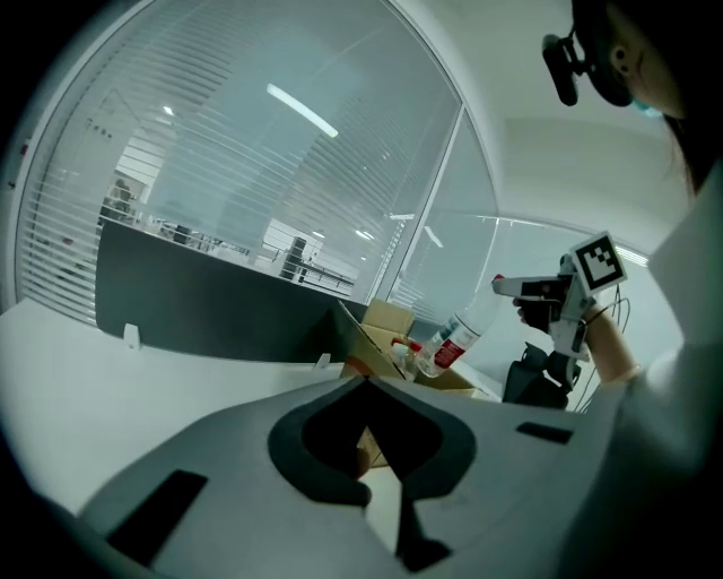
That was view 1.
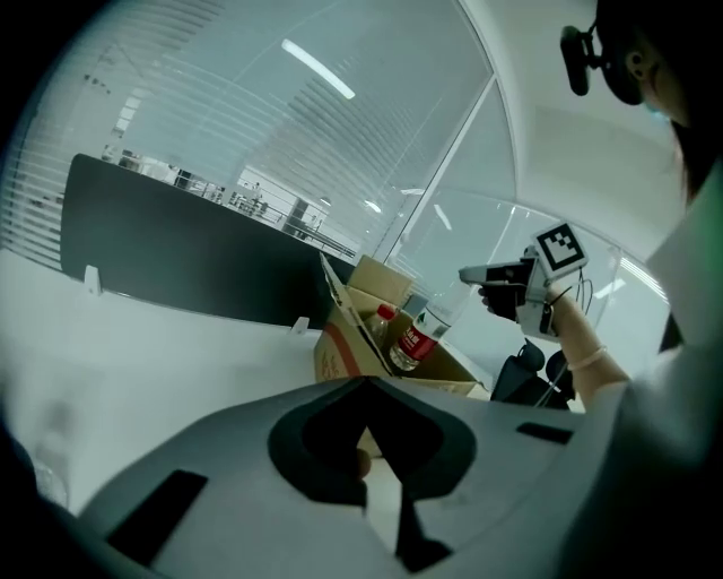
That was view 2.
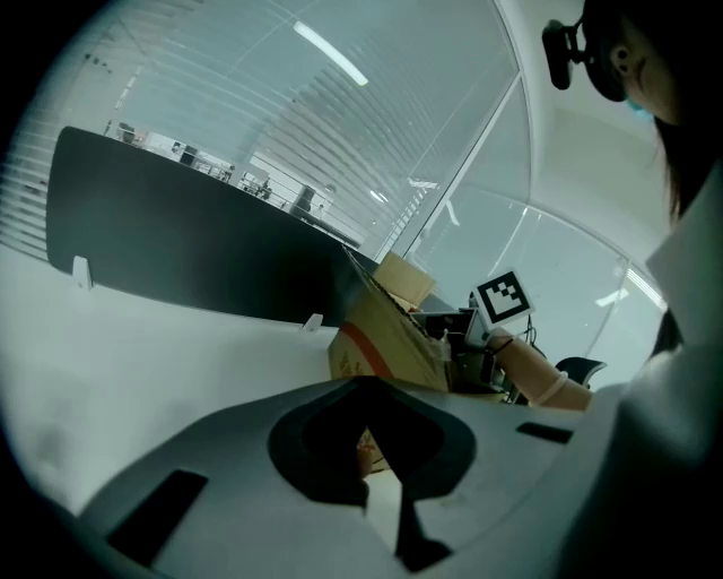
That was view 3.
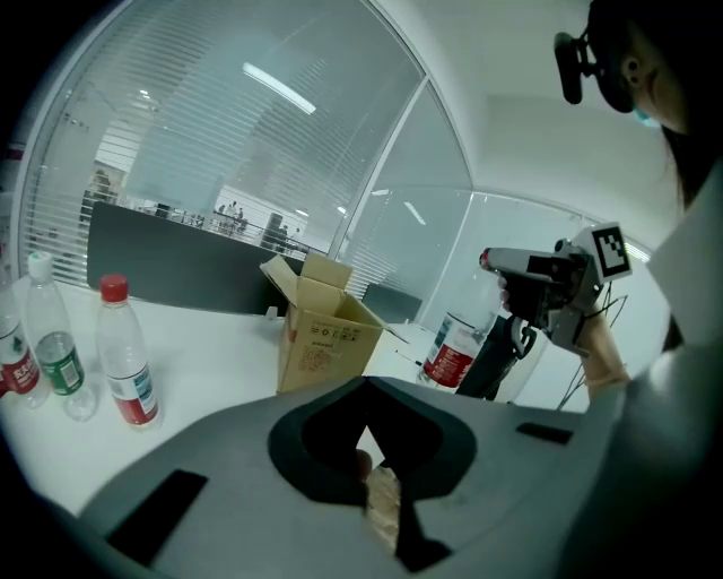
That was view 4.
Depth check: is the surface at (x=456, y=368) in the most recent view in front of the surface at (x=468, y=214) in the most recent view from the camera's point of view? yes
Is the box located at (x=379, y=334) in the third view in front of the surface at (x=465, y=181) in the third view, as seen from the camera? yes
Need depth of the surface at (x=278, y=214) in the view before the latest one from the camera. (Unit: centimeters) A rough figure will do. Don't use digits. twenty-seven centimetres
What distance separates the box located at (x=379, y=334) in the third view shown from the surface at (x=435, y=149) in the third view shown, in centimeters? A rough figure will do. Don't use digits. fifty-seven centimetres
